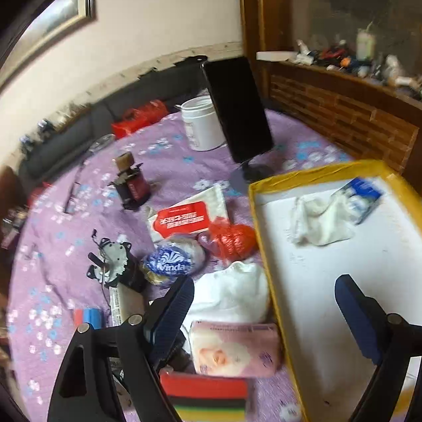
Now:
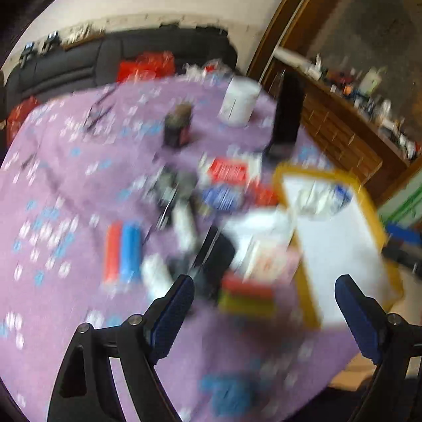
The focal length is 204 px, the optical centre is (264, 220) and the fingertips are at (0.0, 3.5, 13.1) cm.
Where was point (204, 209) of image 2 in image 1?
[152, 277]
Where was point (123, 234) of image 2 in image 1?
[84, 318]
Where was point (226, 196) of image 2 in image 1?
[174, 256]
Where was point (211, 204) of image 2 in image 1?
[157, 271]
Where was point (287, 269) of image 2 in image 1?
[259, 356]
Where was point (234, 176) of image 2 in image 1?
[189, 223]
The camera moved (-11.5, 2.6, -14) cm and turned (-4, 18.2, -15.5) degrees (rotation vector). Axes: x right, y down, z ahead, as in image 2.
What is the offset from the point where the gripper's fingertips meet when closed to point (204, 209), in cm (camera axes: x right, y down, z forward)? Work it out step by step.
Match in image 1: (152, 277)
Lens distortion: too large to triangulate
Estimated depth ≈ 30.4 cm
Right of the camera ≈ -9.3 cm
Down from the camera ≈ -1.7 cm
From the fingertips = (right, down, depth) - fingertips = (-9.3, -1.7, 30.4) - (0.0, 3.5, 13.1) = (-9.3, -5.2, 17.3) cm
Would the fingertips close on that exact spot? no
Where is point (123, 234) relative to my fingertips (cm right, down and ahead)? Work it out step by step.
Match in image 1: (84, 318)
Lens distortion: too large to triangulate
Estimated depth ≈ 22.5 cm
Right of the camera ≈ -18.9 cm
Down from the camera ≈ 1.9 cm
From the fingertips = (right, down, depth) - fingertips = (-18.9, 1.9, 22.5) - (0.0, 3.5, 13.1) = (-18.9, -1.6, 9.4) cm
Would the fingertips close on that exact spot? no
